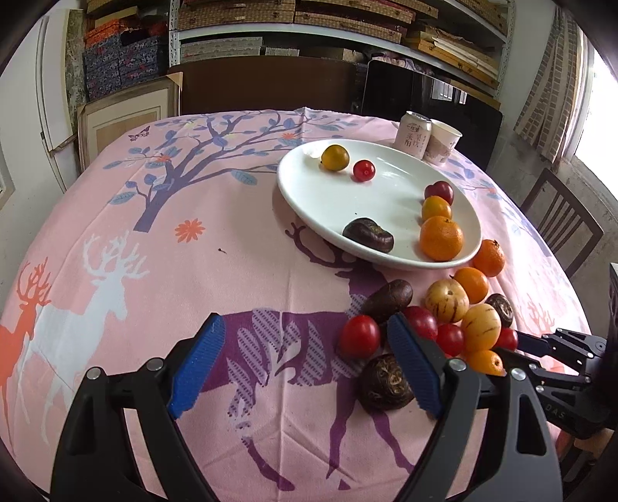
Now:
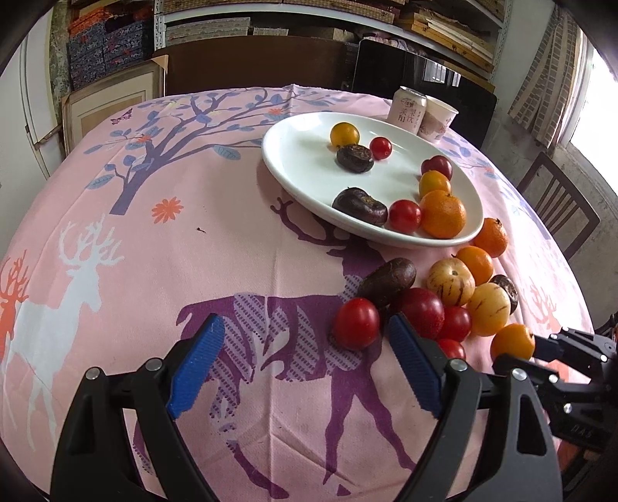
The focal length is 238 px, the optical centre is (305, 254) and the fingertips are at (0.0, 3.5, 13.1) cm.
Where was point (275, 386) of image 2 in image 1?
[287, 390]
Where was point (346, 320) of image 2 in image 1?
[350, 334]
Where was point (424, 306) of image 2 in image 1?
[418, 323]
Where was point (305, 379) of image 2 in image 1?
[313, 384]
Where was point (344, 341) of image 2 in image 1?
[348, 352]
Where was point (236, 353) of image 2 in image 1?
[253, 360]
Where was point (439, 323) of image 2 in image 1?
[433, 338]
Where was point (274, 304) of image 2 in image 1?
[288, 319]
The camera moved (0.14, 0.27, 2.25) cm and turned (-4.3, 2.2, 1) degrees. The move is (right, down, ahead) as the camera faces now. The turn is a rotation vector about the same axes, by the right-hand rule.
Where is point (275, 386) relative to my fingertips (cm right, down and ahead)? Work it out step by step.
Match in image 1: (287, 390)
Lens distortion: too large to triangulate
Depth by eye ≈ 12.2 cm
Right of the camera ≈ -1.7 cm
Down from the camera ≈ 7.7 cm
From the fingertips = (right, down, depth) - fingertips = (-1.7, 7.7, 12.2) - (0.0, 3.5, 13.1) = (-1.7, 4.2, -0.9) cm
Between the fingers? no
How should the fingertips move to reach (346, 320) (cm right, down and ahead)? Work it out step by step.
Match in image 1: (350, 334)
Lens distortion: small
Corrected for the turn = (350, 334) rotated by (4.3, -2.2, -1) degrees = (341, 313)
Disparity in y = 313 - 320 = -7 px, too small to triangulate
Depth by eye ≈ 12.7 cm
Right of the camera = (x - centre x) · depth / focal length = (346 - 305) · 12.7 / 238 = 2.2 cm
Down from the camera = (y - centre y) · depth / focal length = (320 - 254) · 12.7 / 238 = 3.5 cm
From the fingertips = (right, down, depth) - fingertips = (2.2, 3.5, 12.7) - (0.0, 3.5, 13.1) = (2.2, 0.0, -0.4) cm
Between the fingers? maybe
